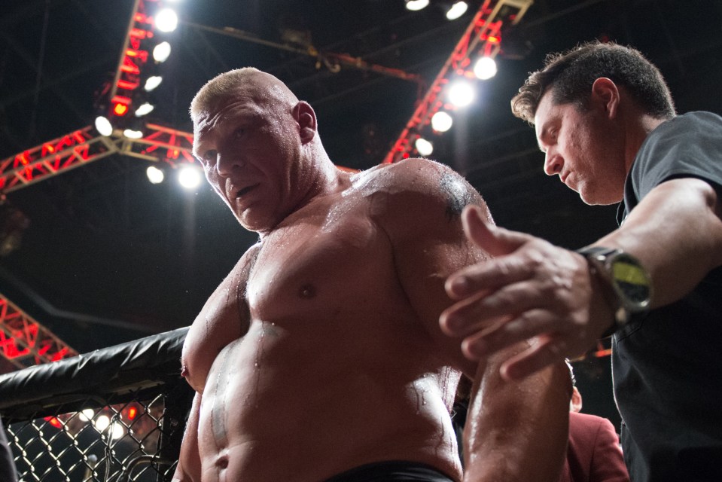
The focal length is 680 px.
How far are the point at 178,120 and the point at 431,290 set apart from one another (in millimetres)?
7578

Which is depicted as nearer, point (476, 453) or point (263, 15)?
point (476, 453)

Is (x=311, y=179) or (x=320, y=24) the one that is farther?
(x=320, y=24)

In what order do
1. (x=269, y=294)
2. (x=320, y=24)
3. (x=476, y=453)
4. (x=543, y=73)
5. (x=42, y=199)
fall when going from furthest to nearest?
(x=42, y=199) > (x=320, y=24) > (x=543, y=73) > (x=269, y=294) > (x=476, y=453)

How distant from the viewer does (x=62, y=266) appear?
33.1 ft

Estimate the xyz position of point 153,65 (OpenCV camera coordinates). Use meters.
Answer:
(-2.01, -1.70, 6.56)

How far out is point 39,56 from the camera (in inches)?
351

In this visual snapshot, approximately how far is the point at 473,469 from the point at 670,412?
1.07ft

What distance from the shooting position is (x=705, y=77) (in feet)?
23.6

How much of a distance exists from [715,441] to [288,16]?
6.73 metres

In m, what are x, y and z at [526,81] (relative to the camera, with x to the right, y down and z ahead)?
(0.45, -0.43, 1.82)

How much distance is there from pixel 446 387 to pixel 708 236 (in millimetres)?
586

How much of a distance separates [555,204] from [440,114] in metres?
2.69

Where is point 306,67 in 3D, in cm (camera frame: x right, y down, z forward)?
(-68, -216, 841)

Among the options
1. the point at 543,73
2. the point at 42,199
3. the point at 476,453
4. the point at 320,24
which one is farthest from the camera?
the point at 42,199

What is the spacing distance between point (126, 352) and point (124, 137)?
5.67 metres

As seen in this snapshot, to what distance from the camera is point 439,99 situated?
21.9 ft

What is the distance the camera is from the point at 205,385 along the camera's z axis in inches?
57.6

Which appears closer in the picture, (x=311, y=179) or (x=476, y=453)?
(x=476, y=453)

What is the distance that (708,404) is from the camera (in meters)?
1.01

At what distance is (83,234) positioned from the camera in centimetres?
1005

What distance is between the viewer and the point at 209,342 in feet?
4.97

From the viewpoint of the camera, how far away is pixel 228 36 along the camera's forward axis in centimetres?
870
